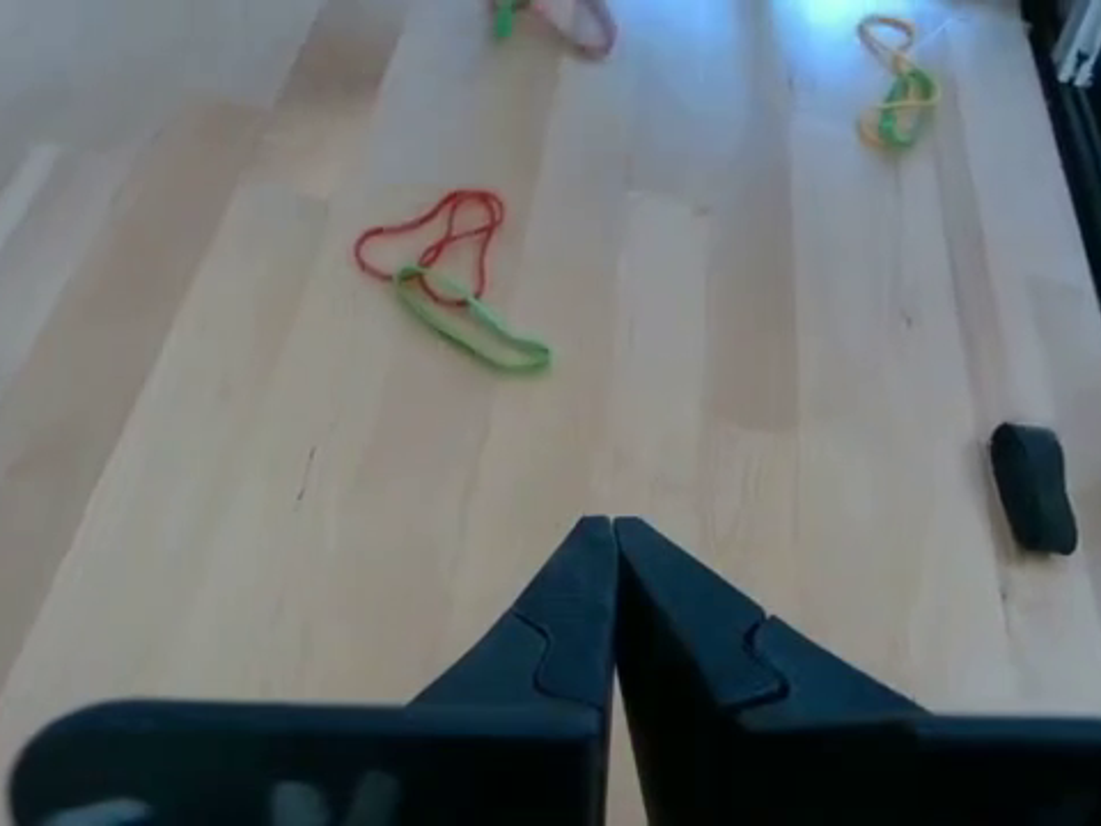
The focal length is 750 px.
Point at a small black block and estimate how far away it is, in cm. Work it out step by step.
Location: (1028, 466)
Endpoints: (1020, 425), (1045, 551)
Size in pixels = √((1045 - 1020)² + (551 - 425)²) = 128 px
Actual size ≈ 5.9 cm
Depth = focal length · actual size / size in pixels = 750 · 5.9 / 128 = 34.6 cm
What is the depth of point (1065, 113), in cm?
49.7
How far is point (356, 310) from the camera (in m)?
0.335
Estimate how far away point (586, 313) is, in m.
0.356
